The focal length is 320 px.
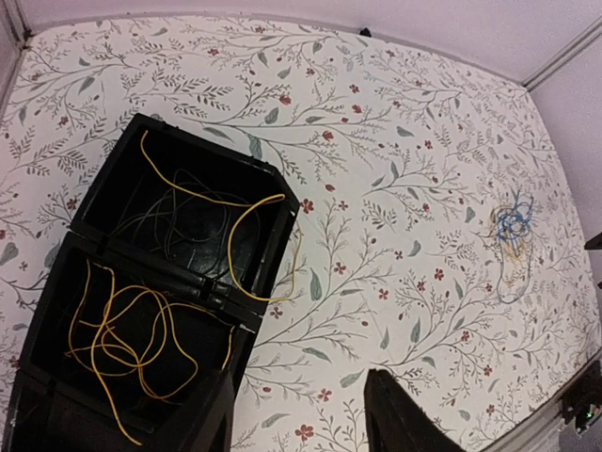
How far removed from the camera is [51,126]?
29.8 centimetres

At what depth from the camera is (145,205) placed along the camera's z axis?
1.003 feet

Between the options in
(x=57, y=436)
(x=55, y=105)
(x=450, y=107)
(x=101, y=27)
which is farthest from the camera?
(x=450, y=107)

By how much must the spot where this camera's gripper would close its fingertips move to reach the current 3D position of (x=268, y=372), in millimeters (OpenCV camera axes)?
(-30, 99, 202)

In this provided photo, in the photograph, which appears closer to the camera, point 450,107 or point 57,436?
point 57,436

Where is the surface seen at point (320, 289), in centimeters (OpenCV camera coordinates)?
(2.4, 7.3, 33.9)

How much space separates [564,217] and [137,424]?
0.819 metres

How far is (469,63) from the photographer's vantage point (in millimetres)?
630

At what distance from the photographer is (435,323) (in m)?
0.367

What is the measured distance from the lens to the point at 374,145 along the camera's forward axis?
1.389 ft

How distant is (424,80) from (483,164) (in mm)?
184

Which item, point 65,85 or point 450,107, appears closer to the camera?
point 65,85

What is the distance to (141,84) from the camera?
35.0cm

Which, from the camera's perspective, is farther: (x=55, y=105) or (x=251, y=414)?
(x=55, y=105)

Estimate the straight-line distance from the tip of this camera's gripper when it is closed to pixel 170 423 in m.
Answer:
0.045

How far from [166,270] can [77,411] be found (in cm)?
13.5

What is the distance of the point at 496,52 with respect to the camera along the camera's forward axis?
23.31 inches

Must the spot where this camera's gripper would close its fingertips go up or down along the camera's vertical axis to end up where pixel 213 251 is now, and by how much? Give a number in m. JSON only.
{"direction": "up", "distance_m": 0.021}

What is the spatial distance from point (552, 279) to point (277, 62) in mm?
618

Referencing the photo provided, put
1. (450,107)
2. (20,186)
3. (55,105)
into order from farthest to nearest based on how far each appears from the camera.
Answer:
(450,107)
(55,105)
(20,186)

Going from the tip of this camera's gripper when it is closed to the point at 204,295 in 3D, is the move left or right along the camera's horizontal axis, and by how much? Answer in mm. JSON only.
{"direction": "left", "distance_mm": 70}

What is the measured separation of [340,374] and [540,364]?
39.4 centimetres

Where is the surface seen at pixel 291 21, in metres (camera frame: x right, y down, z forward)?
(-0.011, -0.334, 0.465)

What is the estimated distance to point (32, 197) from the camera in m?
0.271

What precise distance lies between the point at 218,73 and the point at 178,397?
38.4cm

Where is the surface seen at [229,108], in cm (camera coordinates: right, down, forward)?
(-8.5, -13.9, 37.5)

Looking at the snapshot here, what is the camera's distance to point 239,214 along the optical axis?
1.092ft
